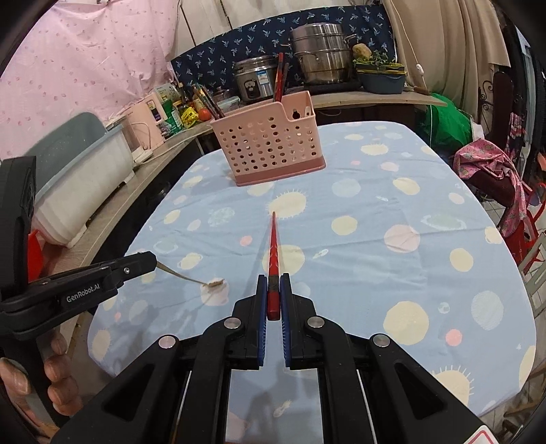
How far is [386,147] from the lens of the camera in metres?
0.39

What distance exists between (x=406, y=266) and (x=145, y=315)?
349 millimetres

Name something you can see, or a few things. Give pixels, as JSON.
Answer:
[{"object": "red chopstick", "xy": [273, 252]}]

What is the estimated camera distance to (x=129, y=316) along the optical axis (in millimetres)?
254

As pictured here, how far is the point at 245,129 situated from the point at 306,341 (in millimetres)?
350

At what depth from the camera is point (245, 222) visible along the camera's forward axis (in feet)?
1.09

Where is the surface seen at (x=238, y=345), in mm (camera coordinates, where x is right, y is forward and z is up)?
(-13, 68, -42)

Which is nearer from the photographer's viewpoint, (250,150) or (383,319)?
(383,319)

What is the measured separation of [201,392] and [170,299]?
259 mm

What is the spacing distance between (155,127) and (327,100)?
29.09 inches

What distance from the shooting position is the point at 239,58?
0.99 meters

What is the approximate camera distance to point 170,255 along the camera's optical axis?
32.9 centimetres

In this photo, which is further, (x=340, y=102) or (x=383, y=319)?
(x=340, y=102)

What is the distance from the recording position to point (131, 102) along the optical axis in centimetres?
76.4

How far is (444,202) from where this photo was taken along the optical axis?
240 mm

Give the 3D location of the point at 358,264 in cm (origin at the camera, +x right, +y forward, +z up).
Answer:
(9.4, 22.3, -3.9)

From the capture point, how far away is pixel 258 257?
27.5 centimetres

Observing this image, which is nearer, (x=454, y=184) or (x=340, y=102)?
(x=454, y=184)
